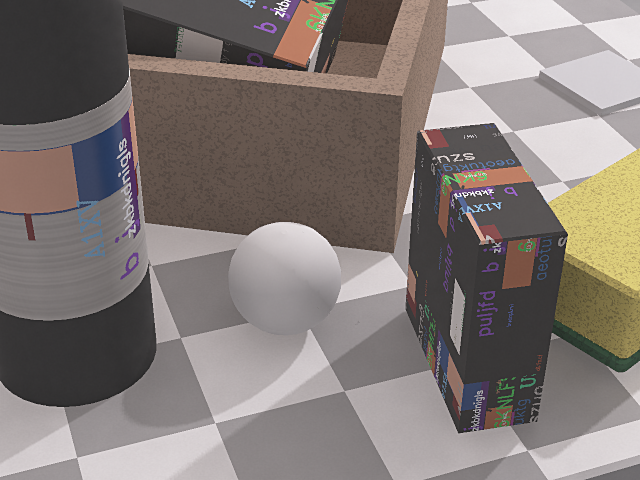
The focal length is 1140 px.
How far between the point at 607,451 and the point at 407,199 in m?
0.165

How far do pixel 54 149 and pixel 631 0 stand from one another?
2.298 meters

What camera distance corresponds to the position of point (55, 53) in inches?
12.93

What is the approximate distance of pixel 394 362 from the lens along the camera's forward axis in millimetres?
426

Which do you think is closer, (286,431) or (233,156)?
(286,431)

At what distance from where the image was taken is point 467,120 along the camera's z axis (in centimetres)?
57.3

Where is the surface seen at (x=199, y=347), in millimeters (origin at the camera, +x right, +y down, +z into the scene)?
(-46, 41, 432)

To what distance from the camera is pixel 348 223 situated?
0.477 meters

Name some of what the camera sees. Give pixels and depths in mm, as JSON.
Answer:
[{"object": "box", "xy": [482, 275], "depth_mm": 355}, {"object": "tile", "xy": [597, 81], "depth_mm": 599}]

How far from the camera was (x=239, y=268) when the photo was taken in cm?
41.8

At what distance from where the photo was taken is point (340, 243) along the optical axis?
0.484m

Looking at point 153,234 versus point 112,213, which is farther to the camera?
point 153,234

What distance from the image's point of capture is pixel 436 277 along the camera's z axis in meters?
0.400

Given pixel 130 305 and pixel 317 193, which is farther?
pixel 317 193

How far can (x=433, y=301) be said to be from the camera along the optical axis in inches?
16.03

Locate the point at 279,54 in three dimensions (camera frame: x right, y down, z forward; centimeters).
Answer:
(-1.6, -7.5, 46.2)

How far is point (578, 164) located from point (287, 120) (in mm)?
161

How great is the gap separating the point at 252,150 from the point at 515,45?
23.5 cm
